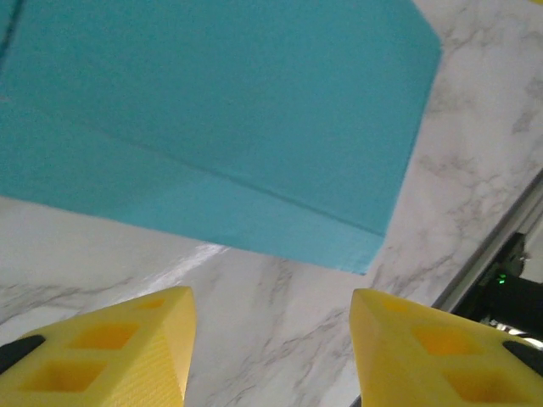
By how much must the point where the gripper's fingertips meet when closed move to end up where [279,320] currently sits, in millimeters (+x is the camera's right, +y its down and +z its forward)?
(5, 44, 109)

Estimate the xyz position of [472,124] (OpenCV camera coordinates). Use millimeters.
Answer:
(193, -75, 315)

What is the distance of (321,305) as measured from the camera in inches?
8.87

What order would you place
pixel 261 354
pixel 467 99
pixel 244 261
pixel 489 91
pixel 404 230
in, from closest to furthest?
pixel 244 261 → pixel 261 354 → pixel 404 230 → pixel 467 99 → pixel 489 91

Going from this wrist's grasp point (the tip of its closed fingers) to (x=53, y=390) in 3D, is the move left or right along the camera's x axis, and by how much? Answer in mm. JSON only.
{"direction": "left", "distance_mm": 39}

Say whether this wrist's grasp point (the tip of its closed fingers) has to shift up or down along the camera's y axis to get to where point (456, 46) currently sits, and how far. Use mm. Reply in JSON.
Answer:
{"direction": "up", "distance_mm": 159}

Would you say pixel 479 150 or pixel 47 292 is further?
pixel 479 150

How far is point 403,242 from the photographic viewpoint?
27.6cm

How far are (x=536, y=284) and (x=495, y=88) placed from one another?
0.23m

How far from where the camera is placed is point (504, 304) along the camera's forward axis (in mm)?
387

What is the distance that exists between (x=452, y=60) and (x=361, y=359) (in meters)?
0.28

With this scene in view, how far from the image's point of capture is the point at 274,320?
0.661 feet

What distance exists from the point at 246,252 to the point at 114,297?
0.221 ft

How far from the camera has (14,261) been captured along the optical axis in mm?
118

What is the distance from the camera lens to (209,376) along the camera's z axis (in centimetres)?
18.0

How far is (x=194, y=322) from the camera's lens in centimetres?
9.5

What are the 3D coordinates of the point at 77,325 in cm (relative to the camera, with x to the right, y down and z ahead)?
(-4.1, 2.6, 6.9)

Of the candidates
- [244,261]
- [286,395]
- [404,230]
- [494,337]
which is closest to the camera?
[494,337]

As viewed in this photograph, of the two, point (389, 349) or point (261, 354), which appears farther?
point (261, 354)

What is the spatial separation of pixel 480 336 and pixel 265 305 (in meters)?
0.14

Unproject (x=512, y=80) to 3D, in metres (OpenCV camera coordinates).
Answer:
(0.259, -0.131, 0.353)

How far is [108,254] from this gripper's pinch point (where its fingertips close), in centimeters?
8.0

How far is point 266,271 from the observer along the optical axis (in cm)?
19.1

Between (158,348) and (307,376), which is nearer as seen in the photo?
(158,348)

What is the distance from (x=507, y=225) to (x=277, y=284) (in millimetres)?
382

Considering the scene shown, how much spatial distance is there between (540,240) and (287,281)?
548mm

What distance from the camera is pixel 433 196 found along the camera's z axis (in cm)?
29.3
